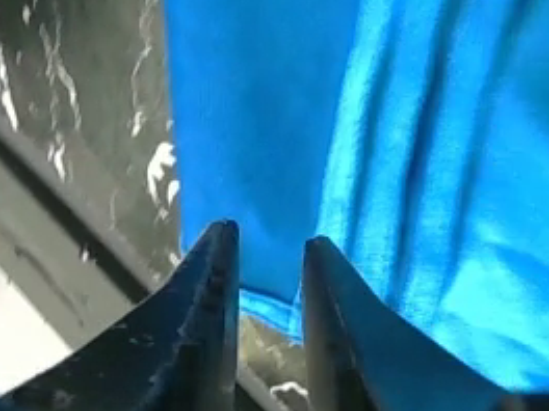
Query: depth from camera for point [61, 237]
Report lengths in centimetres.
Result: Approximately 39.4 centimetres
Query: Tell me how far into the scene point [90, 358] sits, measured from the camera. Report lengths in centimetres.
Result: Approximately 8.9 centimetres
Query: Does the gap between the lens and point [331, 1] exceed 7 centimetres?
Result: Yes
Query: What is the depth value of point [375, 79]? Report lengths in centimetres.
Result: Approximately 16.4 centimetres
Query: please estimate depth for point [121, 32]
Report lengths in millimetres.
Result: Approximately 250 millimetres
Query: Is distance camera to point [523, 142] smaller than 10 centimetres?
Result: No
